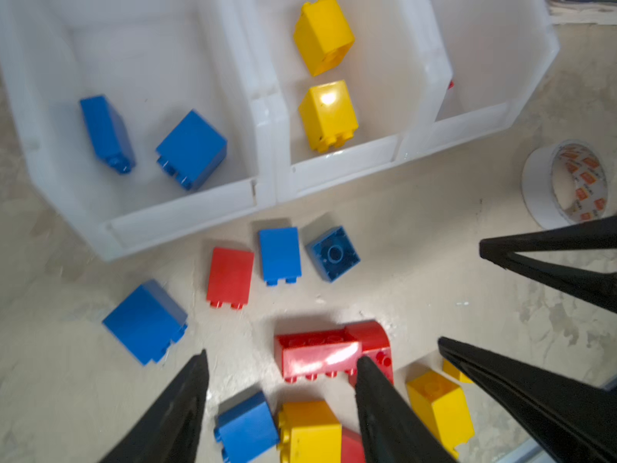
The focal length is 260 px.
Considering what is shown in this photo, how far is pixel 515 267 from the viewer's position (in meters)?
0.184

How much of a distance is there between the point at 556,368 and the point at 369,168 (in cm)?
29.4

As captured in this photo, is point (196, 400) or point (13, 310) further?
point (13, 310)

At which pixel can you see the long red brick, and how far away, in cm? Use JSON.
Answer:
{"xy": [316, 352], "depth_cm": 19.6}

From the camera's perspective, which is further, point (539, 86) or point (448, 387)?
point (539, 86)

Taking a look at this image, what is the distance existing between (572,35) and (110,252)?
544mm

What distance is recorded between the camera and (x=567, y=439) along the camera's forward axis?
0.132m

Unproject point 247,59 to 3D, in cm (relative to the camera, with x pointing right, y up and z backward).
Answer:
(-3.5, 9.1, -14.2)

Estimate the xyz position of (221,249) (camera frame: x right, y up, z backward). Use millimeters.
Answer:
(-67, -13, -193)

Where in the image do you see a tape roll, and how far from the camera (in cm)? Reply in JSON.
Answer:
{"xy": [567, 180], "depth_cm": 33.1}

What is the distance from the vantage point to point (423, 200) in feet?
0.886

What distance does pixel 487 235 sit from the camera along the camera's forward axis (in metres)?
0.291

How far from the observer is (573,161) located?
32.5cm

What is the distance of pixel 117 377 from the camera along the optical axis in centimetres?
18.1

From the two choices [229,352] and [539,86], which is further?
[539,86]

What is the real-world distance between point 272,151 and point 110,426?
0.708 feet

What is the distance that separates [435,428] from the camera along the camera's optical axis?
0.224 metres

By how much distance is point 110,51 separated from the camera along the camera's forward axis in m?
0.187

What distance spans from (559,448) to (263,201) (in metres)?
0.189
